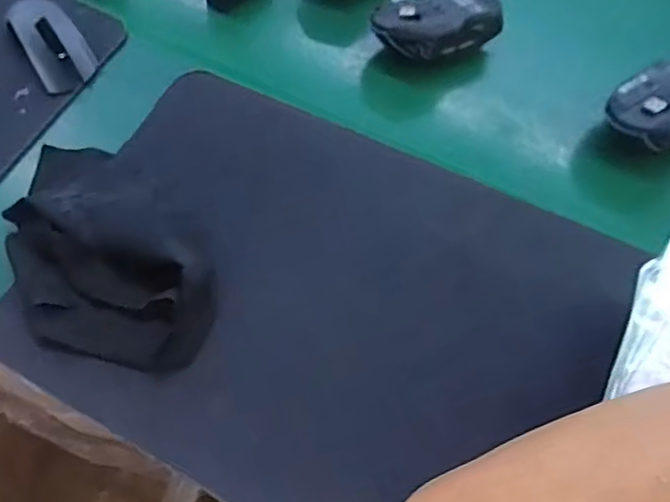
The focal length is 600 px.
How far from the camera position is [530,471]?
0.770 feet

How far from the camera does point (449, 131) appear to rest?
60.4cm

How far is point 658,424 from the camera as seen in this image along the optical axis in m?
0.234

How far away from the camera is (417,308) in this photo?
0.459m

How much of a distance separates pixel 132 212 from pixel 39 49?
8.62 inches

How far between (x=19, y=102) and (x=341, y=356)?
0.357m

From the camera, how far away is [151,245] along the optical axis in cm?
39.2

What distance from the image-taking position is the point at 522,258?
451 mm

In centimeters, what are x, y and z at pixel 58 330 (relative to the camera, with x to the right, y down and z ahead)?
(-19.9, 5.7, 40.8)

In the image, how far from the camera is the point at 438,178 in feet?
1.618

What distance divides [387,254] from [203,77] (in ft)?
0.705

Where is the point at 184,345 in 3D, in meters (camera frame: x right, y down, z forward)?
(-0.103, 0.065, 0.396)

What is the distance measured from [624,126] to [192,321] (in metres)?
0.355

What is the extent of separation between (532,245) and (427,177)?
0.095 meters

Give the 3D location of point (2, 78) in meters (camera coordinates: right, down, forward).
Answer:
(-0.300, -0.155, 0.517)

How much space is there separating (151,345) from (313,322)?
0.394 feet

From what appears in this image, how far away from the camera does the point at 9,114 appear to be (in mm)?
502

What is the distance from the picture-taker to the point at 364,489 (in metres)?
0.380
